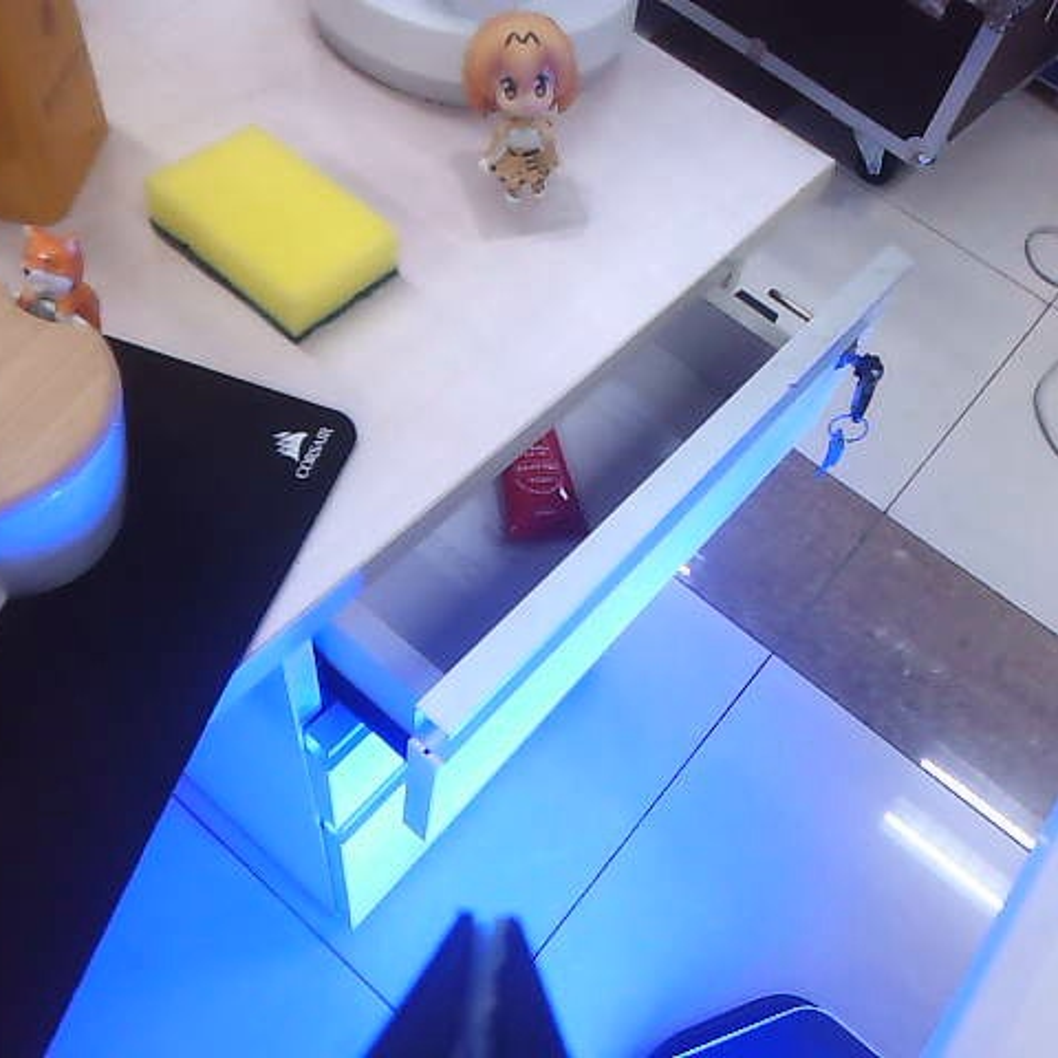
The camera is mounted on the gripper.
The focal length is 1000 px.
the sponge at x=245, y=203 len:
4.1 inches
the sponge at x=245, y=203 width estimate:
2.9 inches
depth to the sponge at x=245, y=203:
18.5 inches
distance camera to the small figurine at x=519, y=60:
18.5 inches
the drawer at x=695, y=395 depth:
24.2 inches
